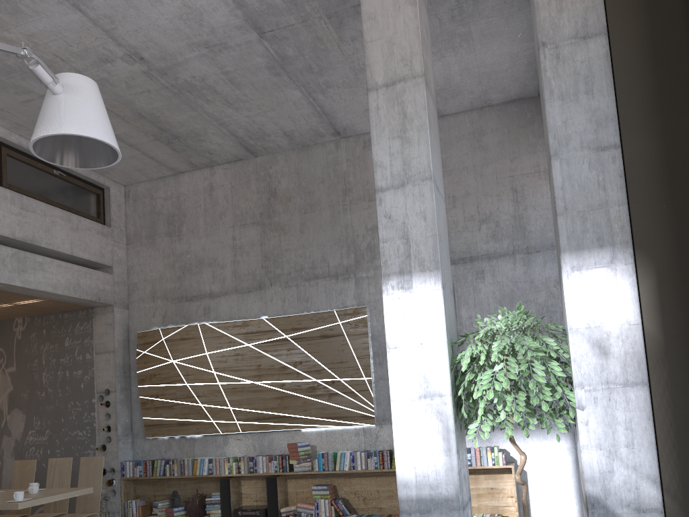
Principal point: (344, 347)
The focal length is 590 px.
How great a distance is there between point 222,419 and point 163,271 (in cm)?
239

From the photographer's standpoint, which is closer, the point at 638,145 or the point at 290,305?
the point at 638,145

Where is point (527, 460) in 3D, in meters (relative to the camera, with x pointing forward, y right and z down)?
(6.84, 2.13, 1.31)

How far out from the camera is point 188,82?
628 cm

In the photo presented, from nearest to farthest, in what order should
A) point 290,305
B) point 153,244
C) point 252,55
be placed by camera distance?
point 252,55
point 290,305
point 153,244

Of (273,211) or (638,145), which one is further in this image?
(273,211)

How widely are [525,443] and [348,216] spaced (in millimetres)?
3619

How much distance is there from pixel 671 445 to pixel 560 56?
2475 mm

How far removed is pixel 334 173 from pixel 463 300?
8.04 feet

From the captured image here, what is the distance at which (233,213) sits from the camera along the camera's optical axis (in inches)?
327

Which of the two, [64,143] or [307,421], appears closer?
[64,143]

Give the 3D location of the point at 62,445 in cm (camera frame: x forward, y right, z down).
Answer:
(859, -411, 142)

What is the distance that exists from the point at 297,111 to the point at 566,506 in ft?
18.3

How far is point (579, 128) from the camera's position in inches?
144

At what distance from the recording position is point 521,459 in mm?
3946

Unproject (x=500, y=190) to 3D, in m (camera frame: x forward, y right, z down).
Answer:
(7.14, 1.89, -1.90)

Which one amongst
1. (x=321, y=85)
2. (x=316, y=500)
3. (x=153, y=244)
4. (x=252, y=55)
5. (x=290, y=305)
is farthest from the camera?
(x=153, y=244)

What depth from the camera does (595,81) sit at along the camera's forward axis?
364cm

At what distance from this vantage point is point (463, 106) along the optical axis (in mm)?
7208

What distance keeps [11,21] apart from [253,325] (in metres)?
4.16

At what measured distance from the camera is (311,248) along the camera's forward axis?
7894 mm

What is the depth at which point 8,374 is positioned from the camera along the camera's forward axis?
29.5 feet

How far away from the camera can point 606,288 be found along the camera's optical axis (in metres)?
3.54
